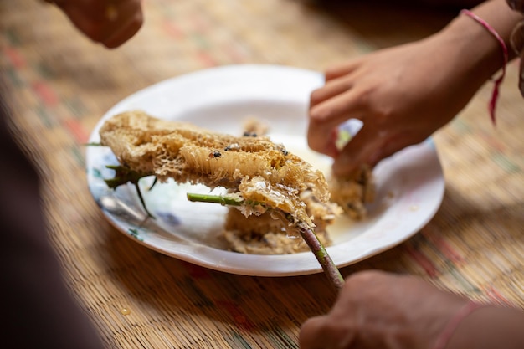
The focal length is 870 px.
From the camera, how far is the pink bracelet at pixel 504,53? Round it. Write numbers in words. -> twenty-three inches
